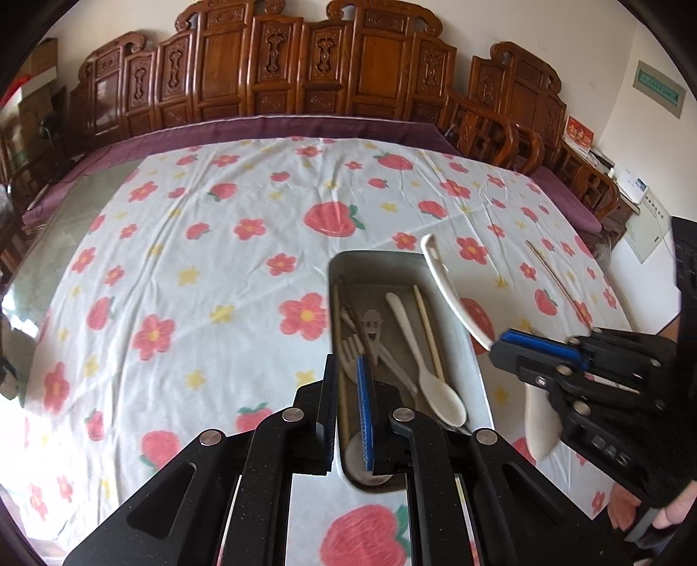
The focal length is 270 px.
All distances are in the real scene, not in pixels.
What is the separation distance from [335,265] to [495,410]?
221 mm

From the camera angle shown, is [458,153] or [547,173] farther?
[547,173]

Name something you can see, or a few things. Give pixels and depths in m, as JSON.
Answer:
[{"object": "white spoon", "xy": [418, 353], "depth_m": 0.252}, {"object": "cloth", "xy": [195, 270], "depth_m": 0.285}, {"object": "grey metal tray", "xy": [475, 366], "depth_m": 0.204}]

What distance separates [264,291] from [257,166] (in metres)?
0.290

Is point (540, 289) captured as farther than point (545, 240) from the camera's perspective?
No

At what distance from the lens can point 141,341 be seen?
8.79 inches

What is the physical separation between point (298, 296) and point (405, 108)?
45.36 inches

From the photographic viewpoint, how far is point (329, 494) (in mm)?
175

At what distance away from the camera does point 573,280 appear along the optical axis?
0.376m

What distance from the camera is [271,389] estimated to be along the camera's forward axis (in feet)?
0.728

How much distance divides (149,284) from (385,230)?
32.2 cm

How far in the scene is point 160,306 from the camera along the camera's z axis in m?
0.251

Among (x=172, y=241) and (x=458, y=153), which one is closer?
(x=172, y=241)

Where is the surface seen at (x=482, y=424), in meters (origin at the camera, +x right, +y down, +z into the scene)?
(0.112, 0.107, 0.186)

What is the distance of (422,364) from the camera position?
0.244 meters

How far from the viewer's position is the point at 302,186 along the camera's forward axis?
0.406 meters

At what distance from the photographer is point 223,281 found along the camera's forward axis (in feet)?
0.925

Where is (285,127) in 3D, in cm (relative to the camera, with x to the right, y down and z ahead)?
(-23.0, -62.5, 83.3)
